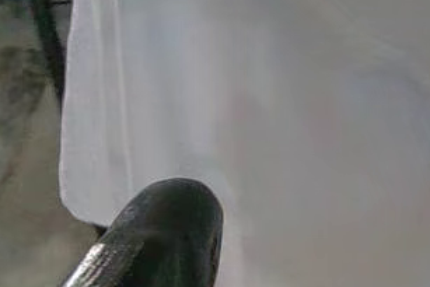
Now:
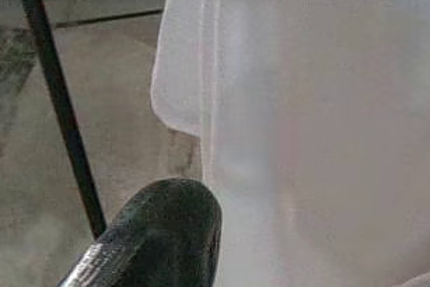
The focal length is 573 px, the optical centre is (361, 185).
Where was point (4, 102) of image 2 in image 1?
[17, 123]
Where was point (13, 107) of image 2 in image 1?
[25, 127]
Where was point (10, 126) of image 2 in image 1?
[22, 147]
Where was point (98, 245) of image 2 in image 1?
on the gripper
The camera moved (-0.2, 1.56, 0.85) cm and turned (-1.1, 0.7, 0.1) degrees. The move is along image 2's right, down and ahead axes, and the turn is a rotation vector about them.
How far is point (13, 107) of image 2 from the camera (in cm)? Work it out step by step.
In image 1: (25, 127)
Lens distortion: small
Without the rotation = (25, 127) rotated by (1.1, -0.7, -0.1) degrees = (15, 116)
Disparity in y = 116 - 107 = 9 px, too small to triangulate
Depth by eye: about 92.6 cm
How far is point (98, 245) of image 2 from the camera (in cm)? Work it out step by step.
In image 1: it moves with the camera, so can't triangulate
Depth by eye: about 7.4 cm
